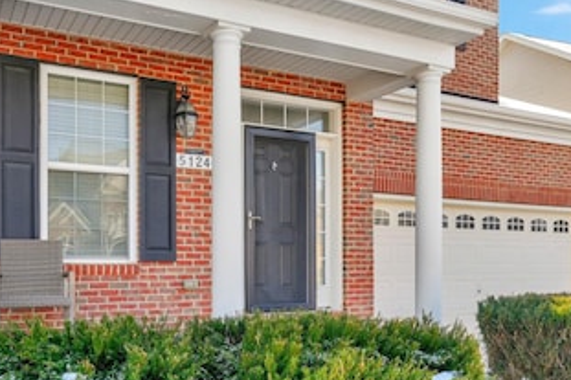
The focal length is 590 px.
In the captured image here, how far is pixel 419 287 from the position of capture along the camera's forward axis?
5980 mm

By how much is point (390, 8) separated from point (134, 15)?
7.31 ft

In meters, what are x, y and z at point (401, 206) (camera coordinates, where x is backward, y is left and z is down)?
(-7.79, -1.42, 0.24)

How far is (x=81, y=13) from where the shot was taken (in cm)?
483

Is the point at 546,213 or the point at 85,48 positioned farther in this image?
the point at 546,213

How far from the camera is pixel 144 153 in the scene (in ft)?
18.2

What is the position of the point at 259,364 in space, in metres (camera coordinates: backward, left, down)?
(-2.08, 0.09, 0.63)

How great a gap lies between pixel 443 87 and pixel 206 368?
755 centimetres

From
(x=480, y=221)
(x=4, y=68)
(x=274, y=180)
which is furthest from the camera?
(x=480, y=221)

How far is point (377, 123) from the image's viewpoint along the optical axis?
753 centimetres

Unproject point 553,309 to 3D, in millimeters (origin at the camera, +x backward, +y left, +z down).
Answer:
(-3895, -1644, 761)

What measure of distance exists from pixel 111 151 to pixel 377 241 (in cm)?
356

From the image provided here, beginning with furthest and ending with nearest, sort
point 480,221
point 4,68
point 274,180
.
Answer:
1. point 480,221
2. point 274,180
3. point 4,68

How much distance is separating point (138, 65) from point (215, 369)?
405cm

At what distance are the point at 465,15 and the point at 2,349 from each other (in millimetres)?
5172

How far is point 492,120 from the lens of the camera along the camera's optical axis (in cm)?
872

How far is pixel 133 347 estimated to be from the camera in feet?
6.69

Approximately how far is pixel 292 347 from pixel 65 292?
3.25m

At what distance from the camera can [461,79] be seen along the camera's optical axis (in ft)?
30.6

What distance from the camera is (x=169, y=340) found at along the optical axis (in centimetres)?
228

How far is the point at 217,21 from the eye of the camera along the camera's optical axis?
16.2 feet

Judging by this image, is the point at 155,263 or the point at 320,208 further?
the point at 320,208
